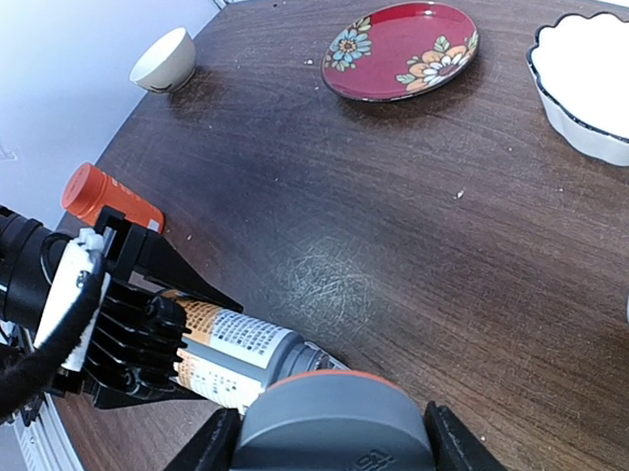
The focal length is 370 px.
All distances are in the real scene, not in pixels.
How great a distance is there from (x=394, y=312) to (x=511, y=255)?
84 millimetres

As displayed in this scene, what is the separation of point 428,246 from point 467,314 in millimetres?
53

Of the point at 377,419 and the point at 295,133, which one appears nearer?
the point at 377,419

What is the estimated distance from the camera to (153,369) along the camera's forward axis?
0.101 meters

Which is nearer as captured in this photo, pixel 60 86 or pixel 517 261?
pixel 517 261

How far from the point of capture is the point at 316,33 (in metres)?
0.417

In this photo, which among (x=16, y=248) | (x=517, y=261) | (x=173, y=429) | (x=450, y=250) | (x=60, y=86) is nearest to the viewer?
(x=16, y=248)

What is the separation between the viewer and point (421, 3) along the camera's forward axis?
32.6 centimetres

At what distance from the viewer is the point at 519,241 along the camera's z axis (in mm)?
207

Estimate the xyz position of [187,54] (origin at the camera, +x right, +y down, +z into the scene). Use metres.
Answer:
(-0.193, -0.270, 0.480)

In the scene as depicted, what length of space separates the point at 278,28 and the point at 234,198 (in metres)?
0.294

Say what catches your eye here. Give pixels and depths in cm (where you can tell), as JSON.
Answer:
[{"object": "orange-red bottle", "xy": [106, 193], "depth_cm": 31.1}, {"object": "small cup", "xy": [162, 60]}, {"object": "white scalloped bowl", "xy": [607, 78], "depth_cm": 20.4}, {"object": "red flowered plate", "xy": [399, 49], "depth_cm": 32.4}]

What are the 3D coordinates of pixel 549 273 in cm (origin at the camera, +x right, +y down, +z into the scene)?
(14.3, 2.3, 19.0)

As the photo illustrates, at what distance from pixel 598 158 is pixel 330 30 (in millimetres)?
341

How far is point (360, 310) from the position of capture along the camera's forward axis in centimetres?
23.8

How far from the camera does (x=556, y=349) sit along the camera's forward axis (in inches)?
6.72

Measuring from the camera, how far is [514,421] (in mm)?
165

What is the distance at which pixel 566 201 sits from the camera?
0.201 metres
